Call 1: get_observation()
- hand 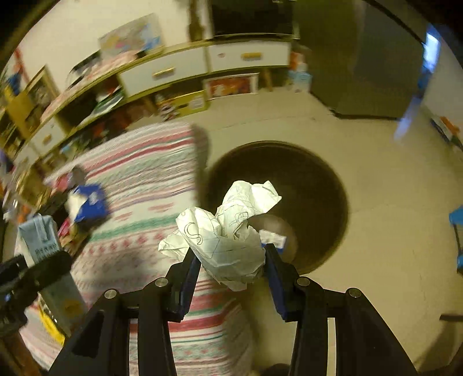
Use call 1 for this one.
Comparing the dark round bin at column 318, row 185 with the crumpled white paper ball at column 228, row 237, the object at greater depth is the dark round bin.
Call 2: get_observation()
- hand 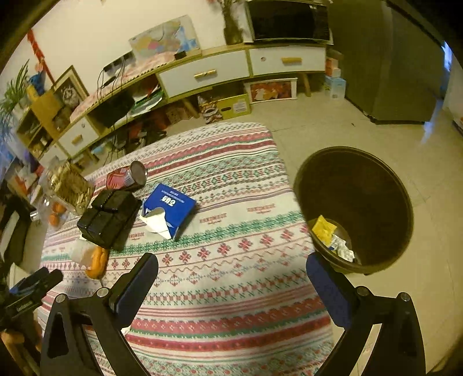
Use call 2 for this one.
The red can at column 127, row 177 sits 28 cm from the camera.
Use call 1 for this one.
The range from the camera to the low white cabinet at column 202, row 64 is 72 cm.
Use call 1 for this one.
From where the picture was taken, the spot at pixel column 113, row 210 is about 25 cm away.
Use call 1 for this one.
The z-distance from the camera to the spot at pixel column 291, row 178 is 38 cm.
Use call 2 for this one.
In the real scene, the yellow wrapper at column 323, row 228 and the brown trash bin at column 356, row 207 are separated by 11 cm, point to point.
